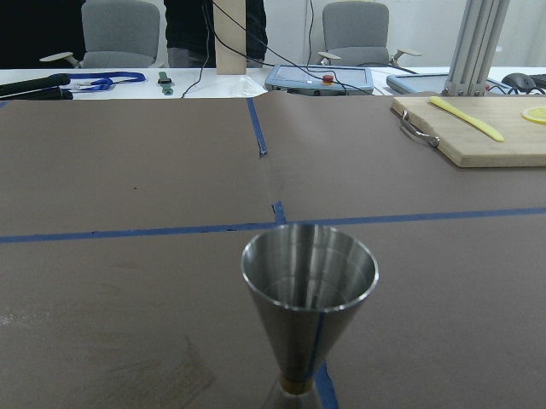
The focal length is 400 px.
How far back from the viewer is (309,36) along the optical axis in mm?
2452

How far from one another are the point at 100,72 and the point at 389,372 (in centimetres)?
129.1

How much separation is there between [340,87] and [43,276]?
90.7 centimetres

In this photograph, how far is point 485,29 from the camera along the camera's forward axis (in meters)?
0.660

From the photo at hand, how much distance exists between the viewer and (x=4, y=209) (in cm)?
38.1

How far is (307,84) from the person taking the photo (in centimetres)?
106.6

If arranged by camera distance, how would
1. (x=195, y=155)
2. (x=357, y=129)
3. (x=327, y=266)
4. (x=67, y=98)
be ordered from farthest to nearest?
(x=67, y=98)
(x=357, y=129)
(x=195, y=155)
(x=327, y=266)

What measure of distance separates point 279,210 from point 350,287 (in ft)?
0.807

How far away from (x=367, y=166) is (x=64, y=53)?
2052mm

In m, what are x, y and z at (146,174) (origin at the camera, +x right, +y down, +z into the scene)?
(-0.144, -0.037, 0.449)

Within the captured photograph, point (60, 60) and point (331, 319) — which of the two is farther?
point (60, 60)

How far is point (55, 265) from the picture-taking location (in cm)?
31.4

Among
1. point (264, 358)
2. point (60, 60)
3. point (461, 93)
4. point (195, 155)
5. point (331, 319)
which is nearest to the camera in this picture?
point (331, 319)

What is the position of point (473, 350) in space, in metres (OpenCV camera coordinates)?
(0.128, 0.092, 0.253)

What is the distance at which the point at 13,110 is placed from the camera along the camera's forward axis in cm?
62.4

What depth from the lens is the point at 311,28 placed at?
7.967 feet

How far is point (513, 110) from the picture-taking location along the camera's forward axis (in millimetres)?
617

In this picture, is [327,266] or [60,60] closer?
[327,266]

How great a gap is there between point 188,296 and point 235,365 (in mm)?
69

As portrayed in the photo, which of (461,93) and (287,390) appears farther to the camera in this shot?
(461,93)

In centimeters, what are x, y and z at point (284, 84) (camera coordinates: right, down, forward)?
(3.0, -32.9, 107.0)

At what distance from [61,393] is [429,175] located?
408 mm

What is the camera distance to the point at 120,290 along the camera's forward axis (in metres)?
0.291
